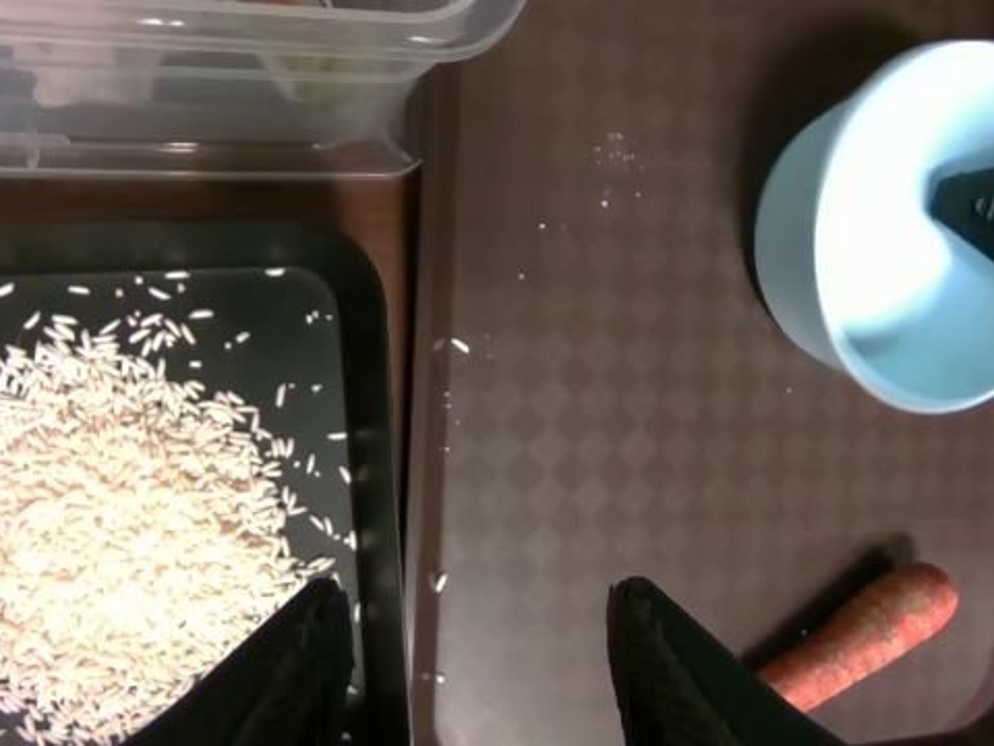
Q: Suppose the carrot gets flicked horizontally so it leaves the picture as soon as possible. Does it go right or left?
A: right
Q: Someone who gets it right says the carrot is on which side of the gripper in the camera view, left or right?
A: right
